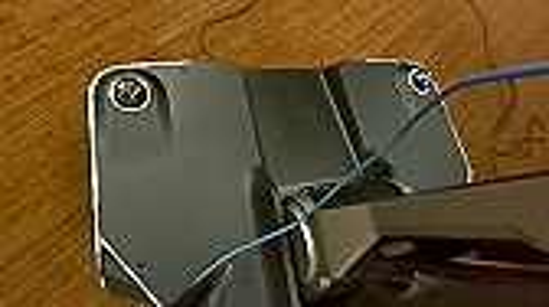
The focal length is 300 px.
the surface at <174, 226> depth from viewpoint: 15.2 in
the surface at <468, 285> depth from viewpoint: 7.7 in
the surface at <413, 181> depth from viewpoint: 21.3 in
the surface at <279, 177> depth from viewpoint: 18.3 in
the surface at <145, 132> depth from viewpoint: 16.2 in
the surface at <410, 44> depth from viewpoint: 39.9 in
